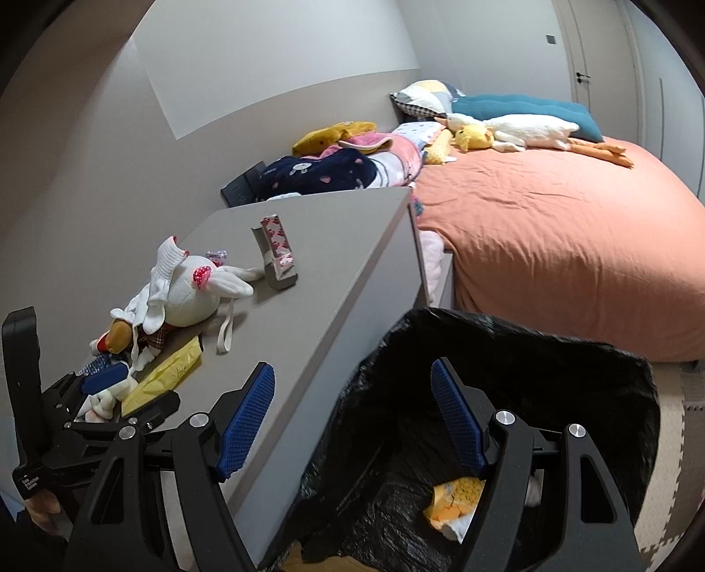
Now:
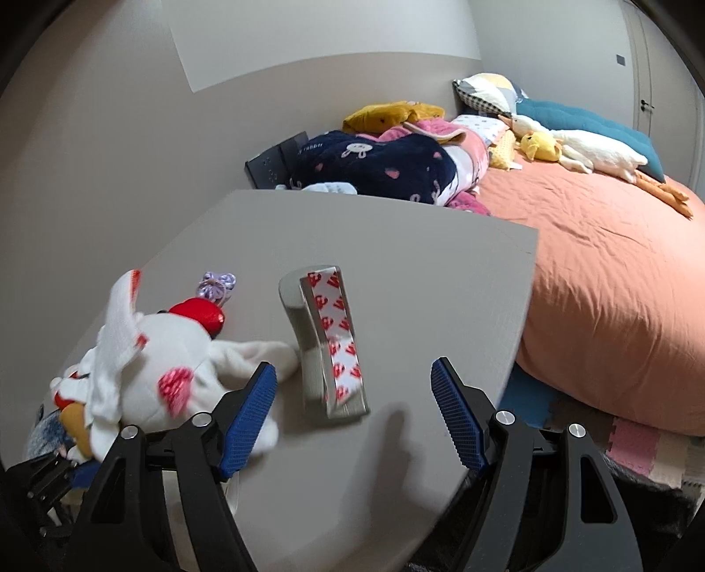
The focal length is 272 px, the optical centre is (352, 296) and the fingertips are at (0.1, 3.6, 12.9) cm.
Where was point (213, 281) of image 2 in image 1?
[213, 254]
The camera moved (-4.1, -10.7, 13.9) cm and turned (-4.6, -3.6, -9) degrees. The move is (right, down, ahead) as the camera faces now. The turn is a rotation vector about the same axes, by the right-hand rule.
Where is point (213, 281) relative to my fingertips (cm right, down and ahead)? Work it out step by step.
In image 1: (213, 254)
Lens distortion: too large to triangulate
Depth ≈ 22.9 cm
Right of the camera ≈ -13.0 cm
Down from the camera ≈ -1.4 cm
Offset = (right, down, depth) - fingertips = (-13.0, -1.4, 22.9) - (0.1, 3.6, 12.9) = (-13.1, -5.0, 10.0) cm
Between the fingers? no
